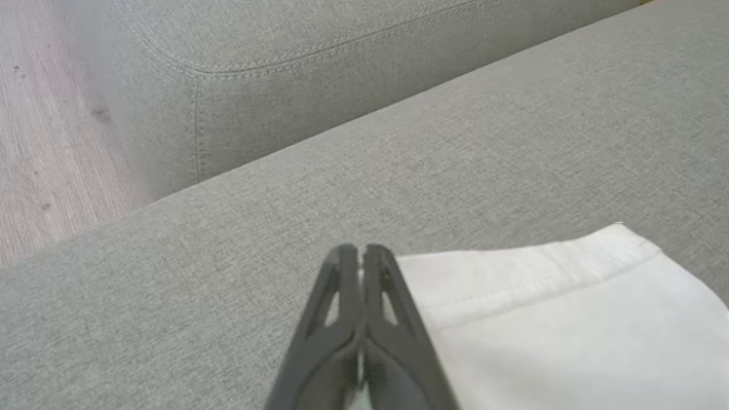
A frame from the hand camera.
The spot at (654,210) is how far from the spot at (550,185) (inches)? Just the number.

1.9

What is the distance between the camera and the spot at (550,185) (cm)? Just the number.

24.5

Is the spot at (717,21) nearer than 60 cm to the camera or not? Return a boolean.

True

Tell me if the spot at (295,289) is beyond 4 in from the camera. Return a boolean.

True

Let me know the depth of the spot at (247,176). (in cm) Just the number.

26.9

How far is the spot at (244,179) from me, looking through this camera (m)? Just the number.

0.265

